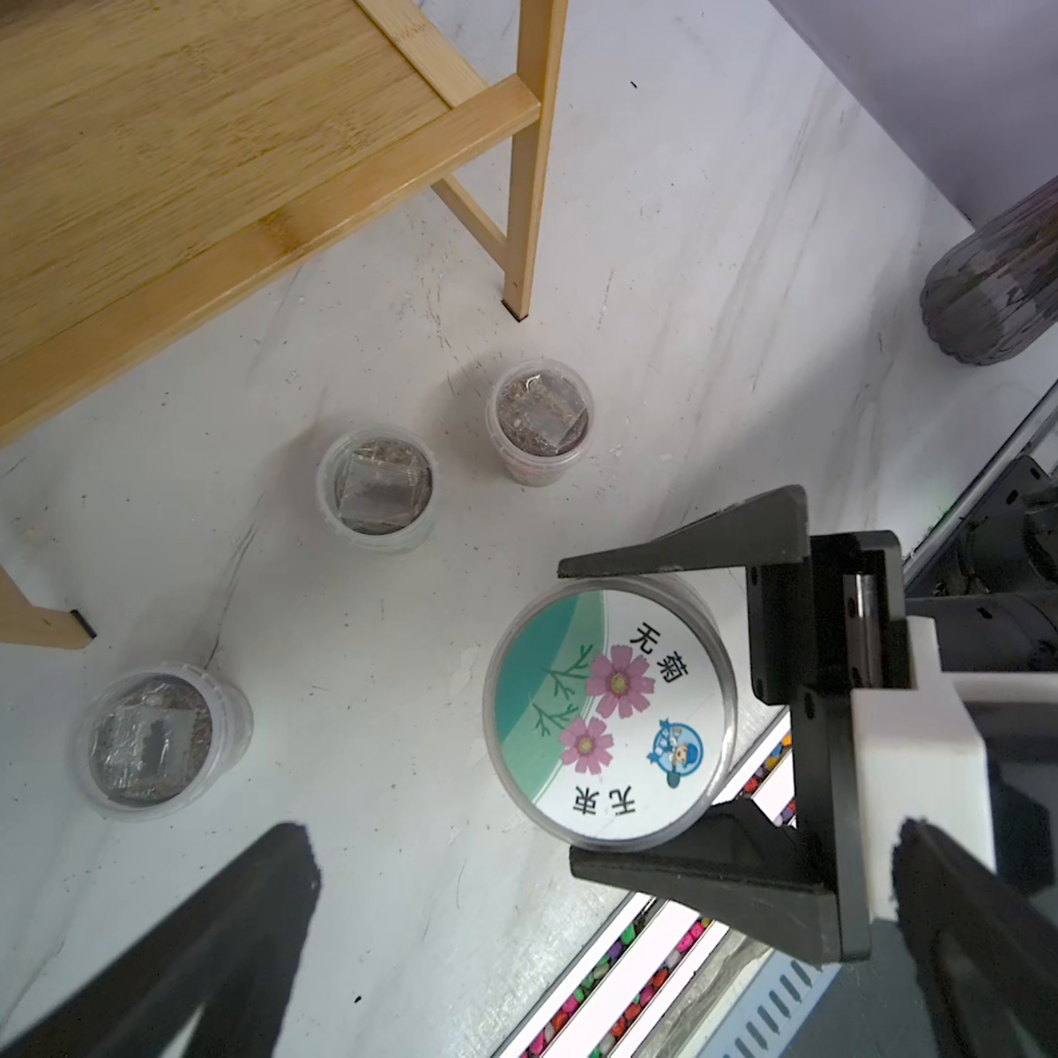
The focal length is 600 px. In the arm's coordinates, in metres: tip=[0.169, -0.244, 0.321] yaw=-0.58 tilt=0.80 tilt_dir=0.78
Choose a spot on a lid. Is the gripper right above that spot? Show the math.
Lid: at (611, 692)
Where the gripper would land: (545, 789)
Gap right in the picture: about 0.019 m
Gap up in the picture: about 0.028 m
Picture right, in the arm's axes = (cos(yaw), sin(yaw)) = (cos(-0.58), sin(-0.58)) = (0.836, -0.548)
Picture up, in the arm's axes = (-sin(yaw), cos(yaw)) = (0.548, 0.836)
Move = gap right * picture right + gap up * picture up = 0.019 * (0.836, -0.548) + 0.028 * (0.548, 0.836) = (0.031, 0.013) m
Target = tip + move = (0.169, -0.244) + (0.031, 0.013) = (0.200, -0.231) m
Distance to move = sqrt(0.031^2 + 0.013^2) = 0.034 m
Lined up (within 0.02 m)? 0.034 >= 0.02, so no
